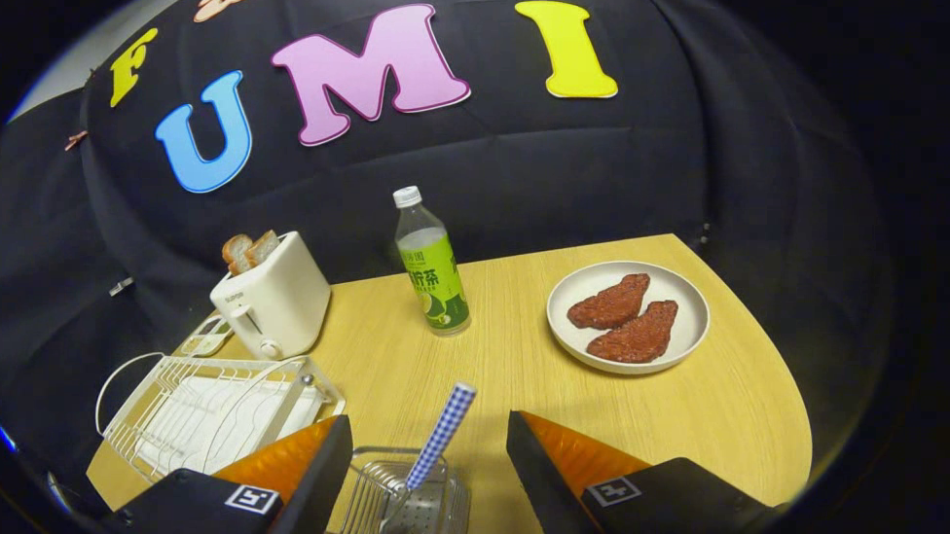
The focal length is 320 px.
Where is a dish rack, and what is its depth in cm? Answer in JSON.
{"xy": [208, 409], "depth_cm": 37.4}
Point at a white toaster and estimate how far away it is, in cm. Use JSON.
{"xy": [269, 300], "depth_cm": 38.3}
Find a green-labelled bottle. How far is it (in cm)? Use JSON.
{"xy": [424, 246], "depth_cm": 32.8}
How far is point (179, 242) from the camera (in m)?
0.666
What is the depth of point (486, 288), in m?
0.471
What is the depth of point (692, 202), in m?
0.532
